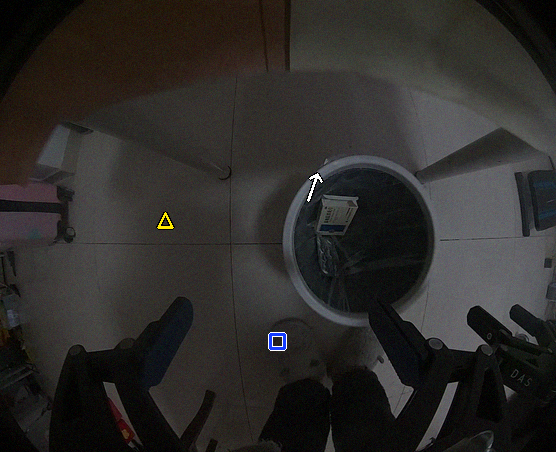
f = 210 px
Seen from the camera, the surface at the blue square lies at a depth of 21.5 in.
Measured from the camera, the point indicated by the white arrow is 11.9 in away.
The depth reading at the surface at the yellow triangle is 23.1 in.
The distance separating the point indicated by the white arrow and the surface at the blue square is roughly 18.3 in.
